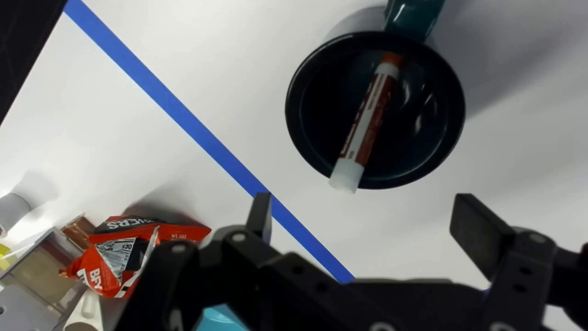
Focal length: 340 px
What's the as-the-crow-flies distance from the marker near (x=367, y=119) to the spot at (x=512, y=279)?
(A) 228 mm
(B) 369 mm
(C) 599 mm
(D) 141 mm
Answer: D
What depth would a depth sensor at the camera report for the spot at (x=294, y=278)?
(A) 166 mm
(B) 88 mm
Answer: B
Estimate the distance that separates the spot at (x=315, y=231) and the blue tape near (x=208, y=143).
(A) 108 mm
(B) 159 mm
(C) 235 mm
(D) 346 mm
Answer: B
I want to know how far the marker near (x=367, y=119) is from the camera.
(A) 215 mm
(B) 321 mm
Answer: A
